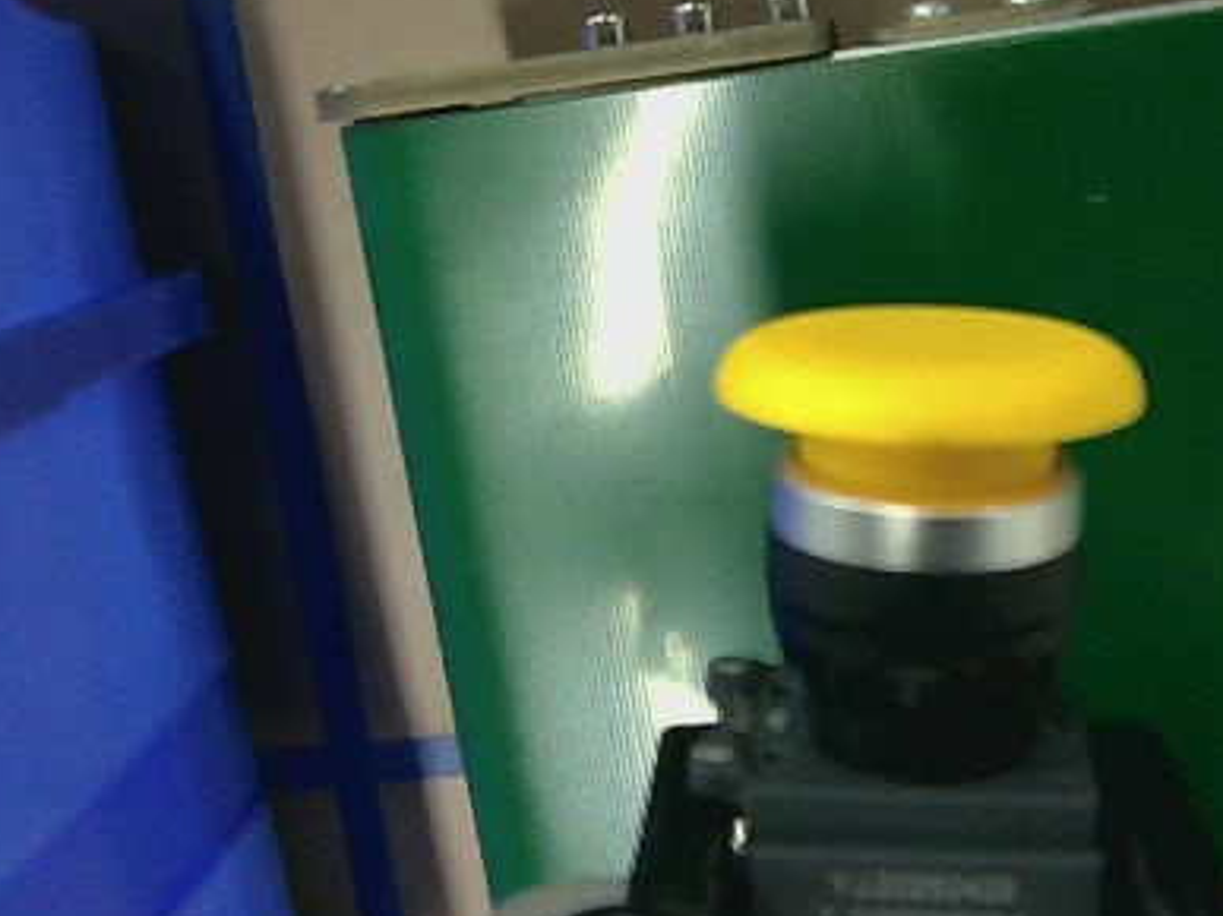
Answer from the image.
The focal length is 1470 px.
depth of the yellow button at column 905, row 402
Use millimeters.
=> 135
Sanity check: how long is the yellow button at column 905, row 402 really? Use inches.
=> 1.6
